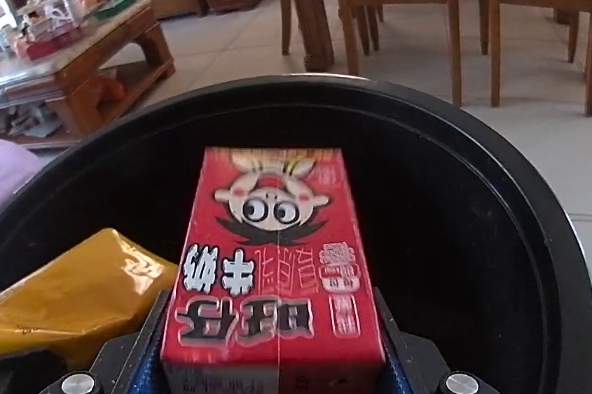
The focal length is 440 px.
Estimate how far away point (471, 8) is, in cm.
208.2
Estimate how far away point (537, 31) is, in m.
1.76
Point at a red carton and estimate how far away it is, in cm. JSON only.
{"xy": [270, 331], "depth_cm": 9.5}
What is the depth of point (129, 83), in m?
2.07
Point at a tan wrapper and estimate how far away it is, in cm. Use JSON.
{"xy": [95, 293], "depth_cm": 15.2}
